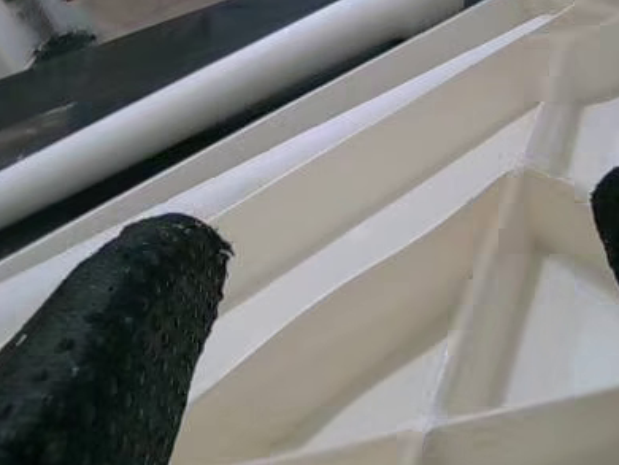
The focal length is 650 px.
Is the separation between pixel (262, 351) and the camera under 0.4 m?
Yes
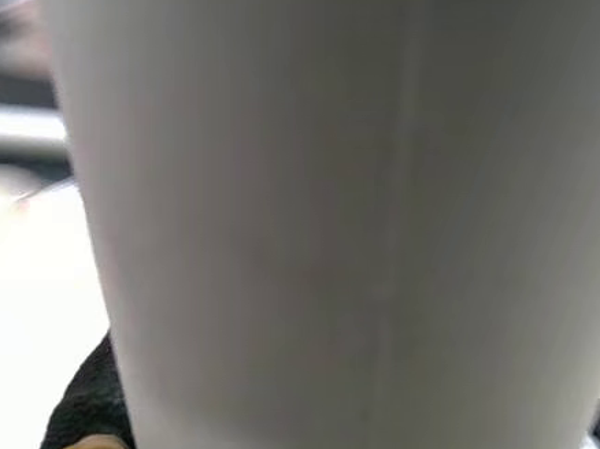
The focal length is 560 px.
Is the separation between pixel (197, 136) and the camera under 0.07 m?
Yes
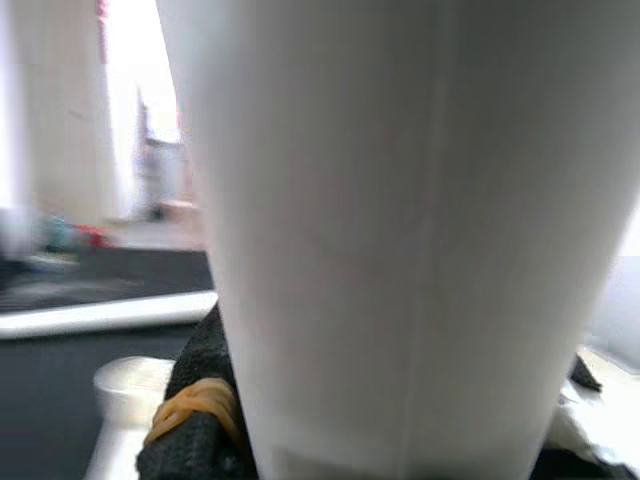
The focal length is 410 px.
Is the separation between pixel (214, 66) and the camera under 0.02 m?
No
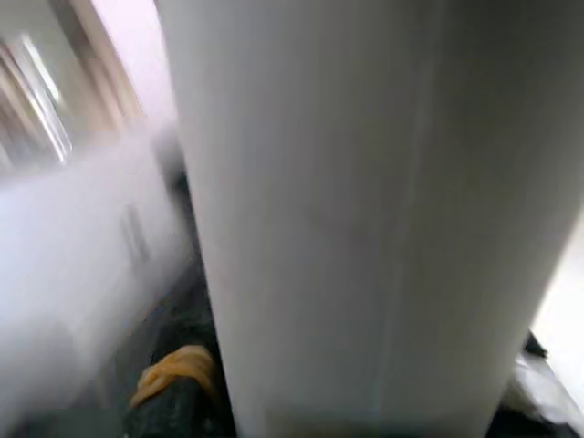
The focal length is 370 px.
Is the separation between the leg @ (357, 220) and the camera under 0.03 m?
No
